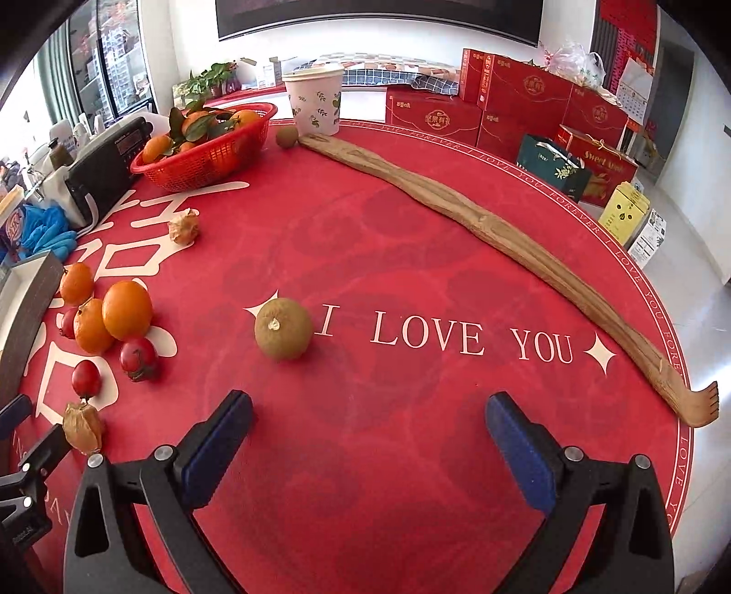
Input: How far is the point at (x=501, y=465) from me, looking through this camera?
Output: Roughly 9.7 cm.
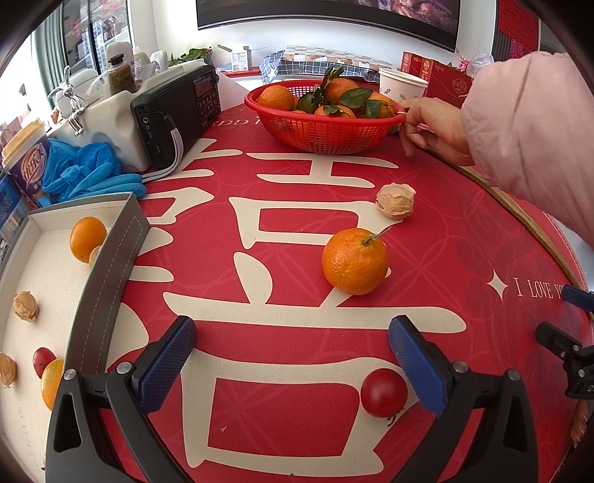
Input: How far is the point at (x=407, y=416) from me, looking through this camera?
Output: Roughly 8.2 cm.
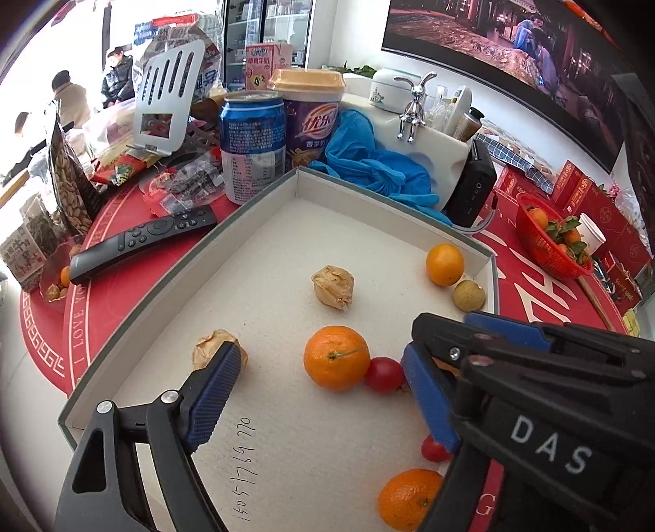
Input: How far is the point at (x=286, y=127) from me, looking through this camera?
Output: Roughly 21.6 cm.
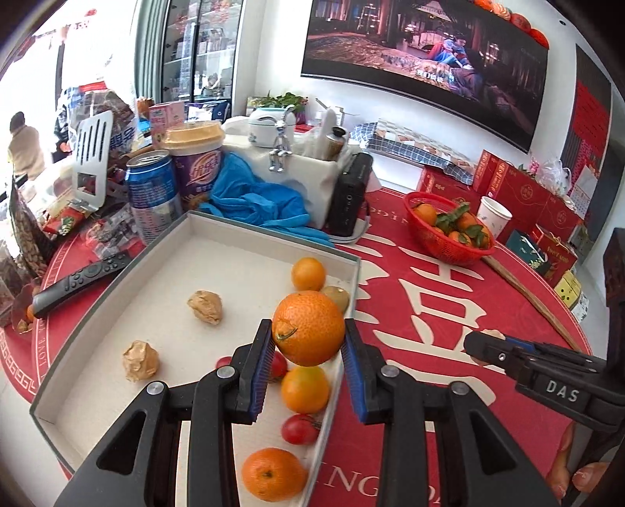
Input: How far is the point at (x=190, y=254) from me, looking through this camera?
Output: Roughly 25.2 cm.
